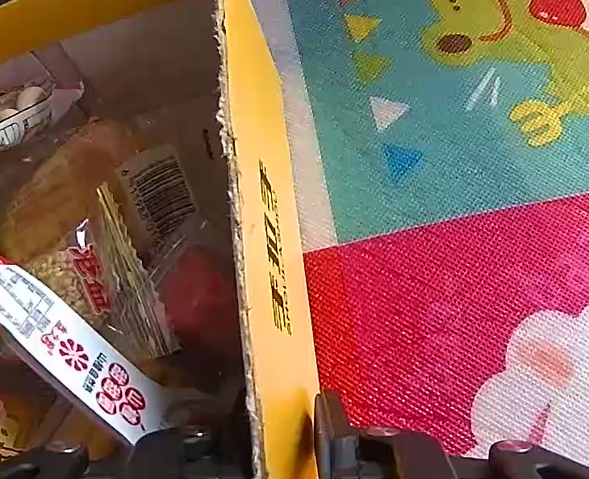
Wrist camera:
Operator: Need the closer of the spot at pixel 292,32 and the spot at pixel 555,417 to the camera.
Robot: the spot at pixel 555,417
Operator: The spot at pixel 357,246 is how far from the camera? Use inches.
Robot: about 8.1 inches
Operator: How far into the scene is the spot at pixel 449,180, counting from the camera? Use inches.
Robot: about 8.2 inches
